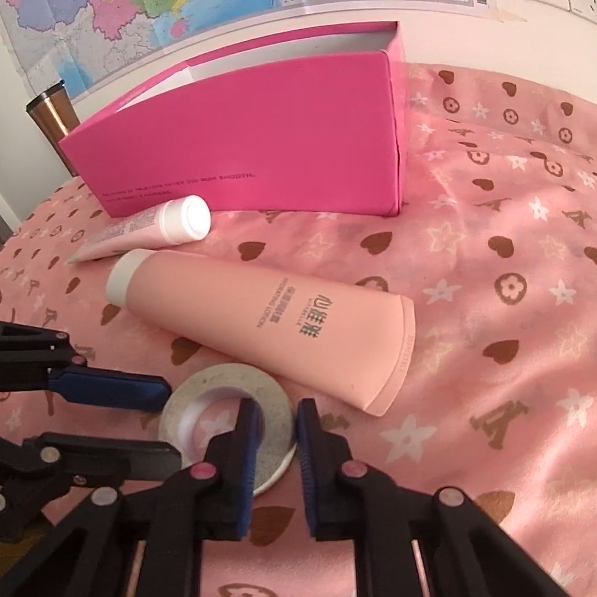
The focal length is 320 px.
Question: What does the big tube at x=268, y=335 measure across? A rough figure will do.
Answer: 0.05 metres.

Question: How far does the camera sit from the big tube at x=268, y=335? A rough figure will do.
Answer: 0.14 metres.

